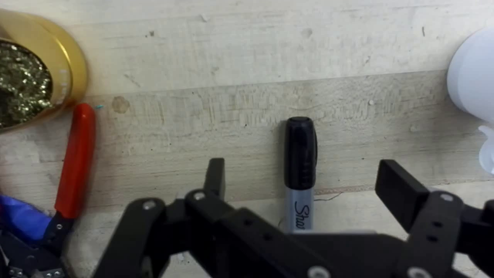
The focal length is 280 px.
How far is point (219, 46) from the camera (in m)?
0.190
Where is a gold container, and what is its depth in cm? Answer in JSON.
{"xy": [75, 69], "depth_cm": 17.5}
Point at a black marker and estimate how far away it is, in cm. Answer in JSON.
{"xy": [300, 166], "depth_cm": 19.7}
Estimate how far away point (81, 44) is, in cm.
18.6
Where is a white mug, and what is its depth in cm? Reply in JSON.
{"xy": [475, 79], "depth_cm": 17.8}
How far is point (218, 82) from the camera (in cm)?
19.8
